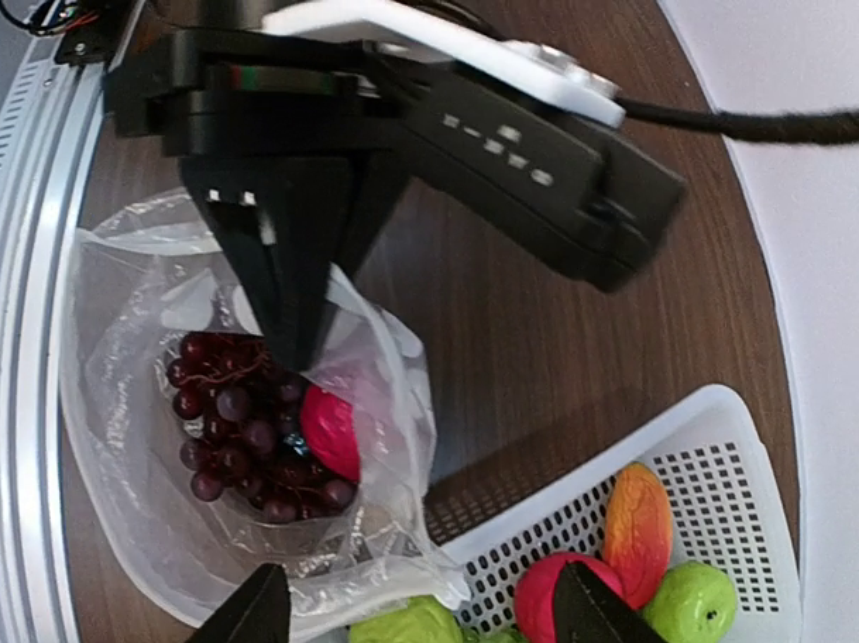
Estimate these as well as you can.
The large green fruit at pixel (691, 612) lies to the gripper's right.
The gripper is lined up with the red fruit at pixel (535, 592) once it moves 7.6 cm right and 17.5 cm down.
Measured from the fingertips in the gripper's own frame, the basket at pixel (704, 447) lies 21.2 cm right, 11.0 cm down and 18.2 cm forward.
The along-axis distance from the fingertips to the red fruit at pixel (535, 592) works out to 12.1 cm.
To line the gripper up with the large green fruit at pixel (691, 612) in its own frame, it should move 20.0 cm right and 20.5 cm down.
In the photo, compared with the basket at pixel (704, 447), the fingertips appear lower.
